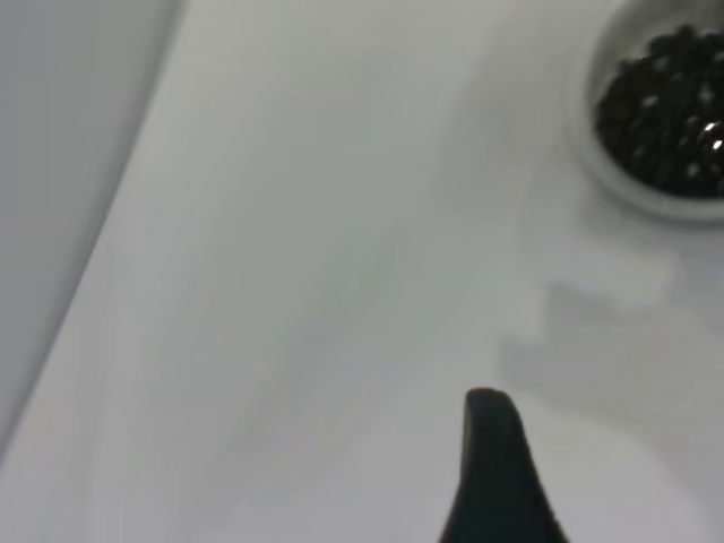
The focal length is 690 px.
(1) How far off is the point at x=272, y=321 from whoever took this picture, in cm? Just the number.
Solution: 41
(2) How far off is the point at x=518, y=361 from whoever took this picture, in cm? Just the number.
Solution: 35
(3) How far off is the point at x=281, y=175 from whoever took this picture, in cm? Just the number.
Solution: 40
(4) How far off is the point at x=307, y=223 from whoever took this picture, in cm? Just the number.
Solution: 39
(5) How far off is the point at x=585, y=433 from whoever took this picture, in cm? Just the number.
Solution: 34
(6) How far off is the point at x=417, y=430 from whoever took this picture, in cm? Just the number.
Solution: 38
